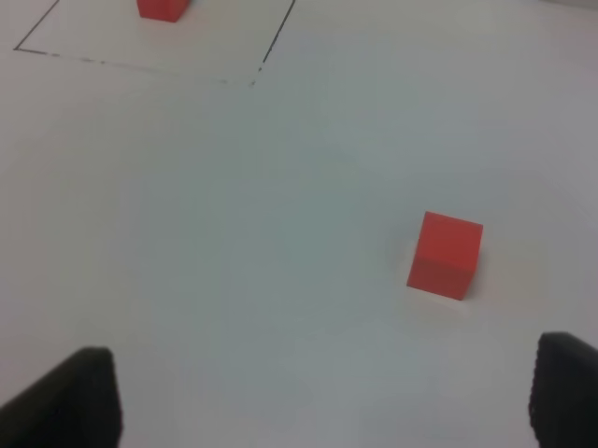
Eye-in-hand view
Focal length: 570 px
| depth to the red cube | 38.8 centimetres |
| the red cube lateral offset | Right: 10.3 centimetres |
